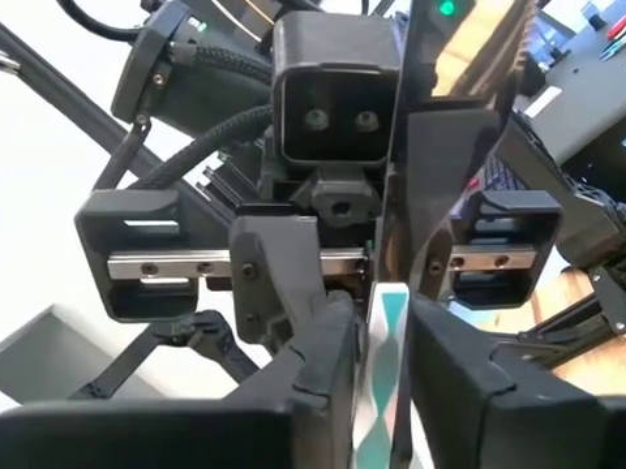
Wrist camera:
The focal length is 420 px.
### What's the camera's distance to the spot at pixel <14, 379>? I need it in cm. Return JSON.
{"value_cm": 293.8}

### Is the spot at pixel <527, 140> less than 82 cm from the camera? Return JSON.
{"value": true}

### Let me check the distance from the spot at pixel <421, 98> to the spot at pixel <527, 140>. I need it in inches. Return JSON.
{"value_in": 17.6}

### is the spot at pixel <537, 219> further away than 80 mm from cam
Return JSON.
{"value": true}

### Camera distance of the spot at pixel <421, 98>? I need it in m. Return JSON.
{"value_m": 0.092}

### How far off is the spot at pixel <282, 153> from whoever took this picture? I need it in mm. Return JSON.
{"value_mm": 172}

